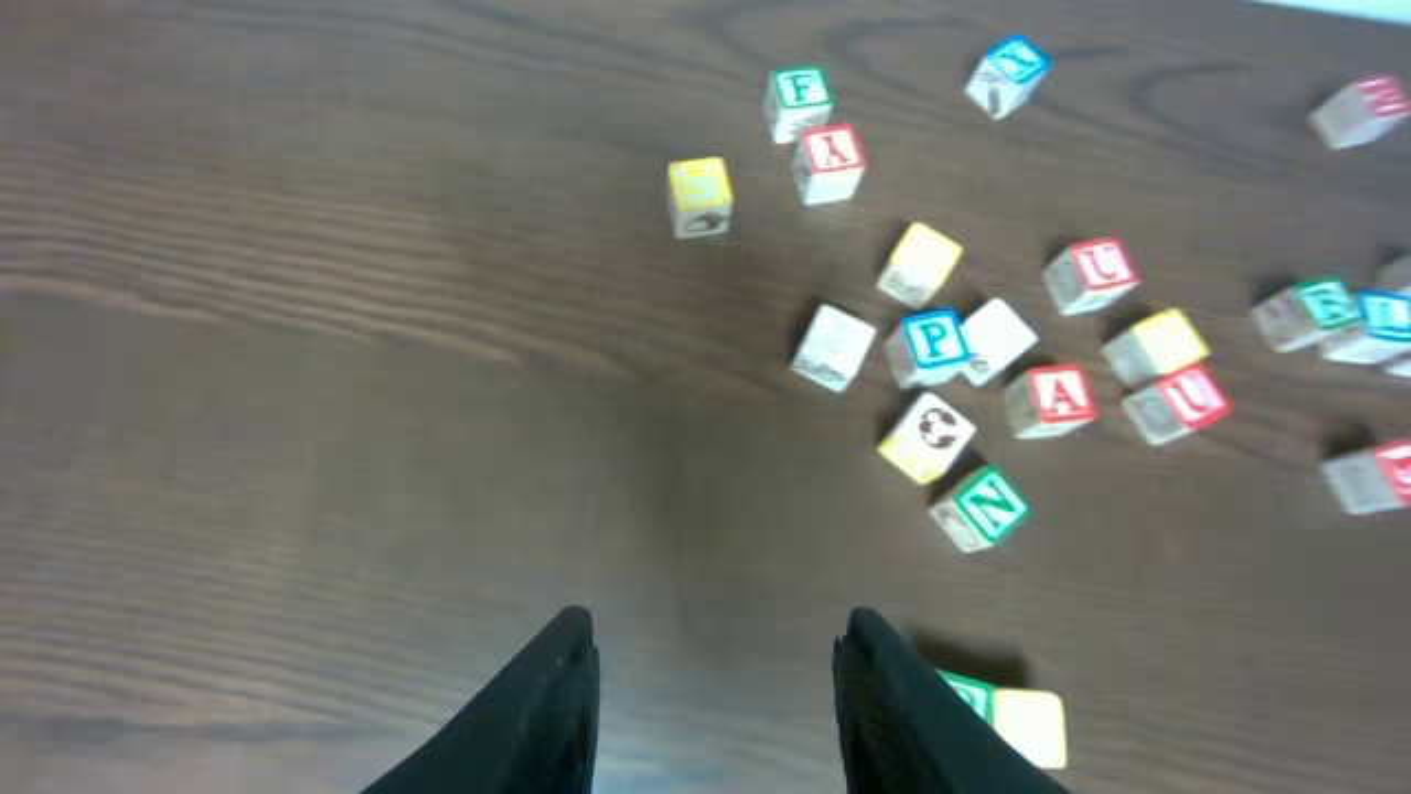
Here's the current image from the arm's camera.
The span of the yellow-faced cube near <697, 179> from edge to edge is 33 millimeters.
